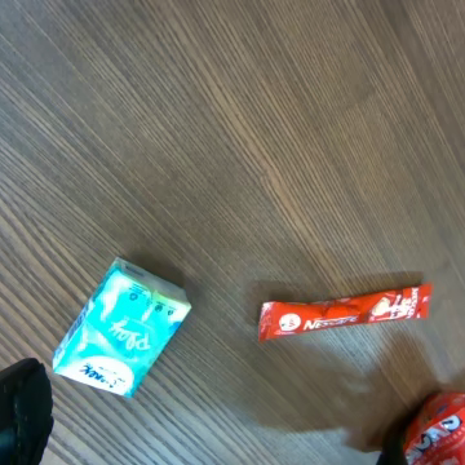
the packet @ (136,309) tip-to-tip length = 7.4 centimetres
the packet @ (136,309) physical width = 5.2 centimetres
